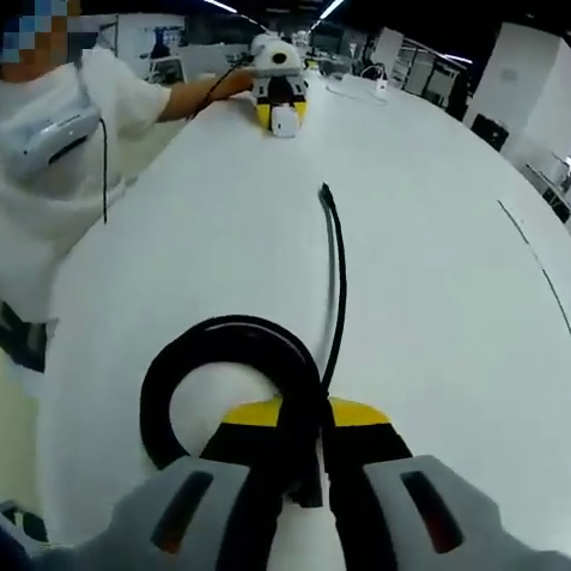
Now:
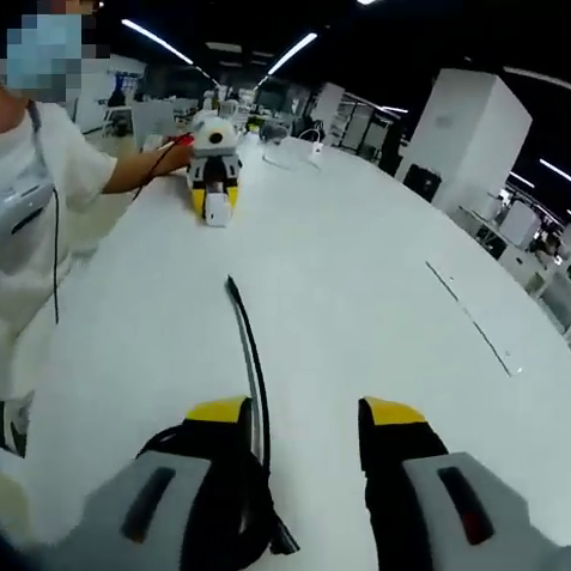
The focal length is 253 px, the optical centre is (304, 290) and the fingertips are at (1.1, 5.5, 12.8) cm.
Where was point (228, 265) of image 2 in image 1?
[298, 171]
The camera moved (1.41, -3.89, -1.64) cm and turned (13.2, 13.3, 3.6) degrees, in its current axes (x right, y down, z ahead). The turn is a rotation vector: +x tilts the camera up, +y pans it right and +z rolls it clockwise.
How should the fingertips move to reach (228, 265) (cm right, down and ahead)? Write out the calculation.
Match in image 1: (298, 171)
Lens distortion: too large to triangulate
Depth: about 29.0 cm
Right of the camera: about -9.1 cm
Down from the camera: about -3.0 cm
Offset = (right, down, depth) - fingertips = (-9.1, -3.0, 29.0) - (1.1, 5.5, 12.8) = (-10.2, -8.5, 16.2) cm
Between the fingers? no
